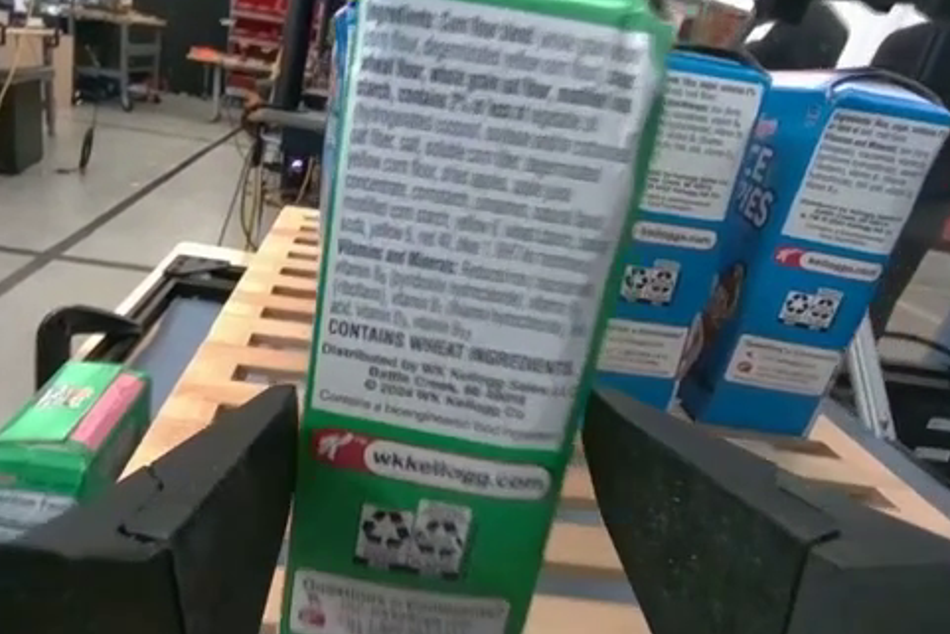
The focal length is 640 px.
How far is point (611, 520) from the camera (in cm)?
9.4
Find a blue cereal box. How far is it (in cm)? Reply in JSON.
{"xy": [850, 129], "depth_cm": 19.0}
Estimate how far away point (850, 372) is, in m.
0.676
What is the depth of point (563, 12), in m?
0.077
